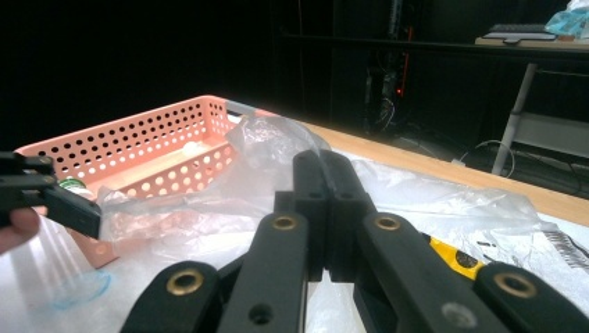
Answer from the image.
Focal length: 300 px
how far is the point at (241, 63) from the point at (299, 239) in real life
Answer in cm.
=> 136.9cm
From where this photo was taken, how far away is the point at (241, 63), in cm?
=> 133.0cm
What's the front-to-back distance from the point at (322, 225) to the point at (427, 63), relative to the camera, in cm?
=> 178.8cm
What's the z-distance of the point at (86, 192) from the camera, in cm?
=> 37.5cm
